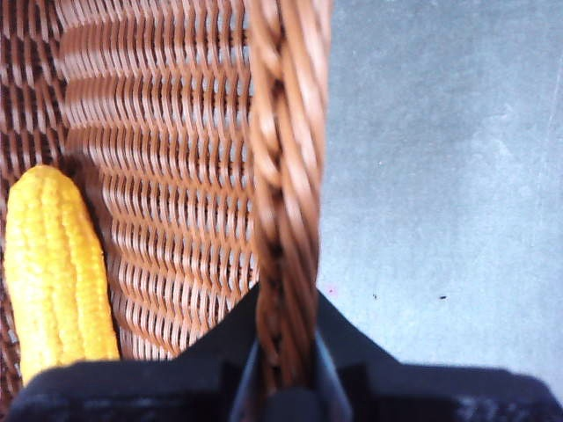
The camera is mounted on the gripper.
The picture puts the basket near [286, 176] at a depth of 83 millimeters.
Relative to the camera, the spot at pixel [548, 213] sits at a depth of 306 millimeters.
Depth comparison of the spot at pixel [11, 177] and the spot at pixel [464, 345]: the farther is the spot at pixel [464, 345].
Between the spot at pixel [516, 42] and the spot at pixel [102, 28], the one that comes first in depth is the spot at pixel [102, 28].
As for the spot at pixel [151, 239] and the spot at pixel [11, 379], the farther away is the spot at pixel [11, 379].
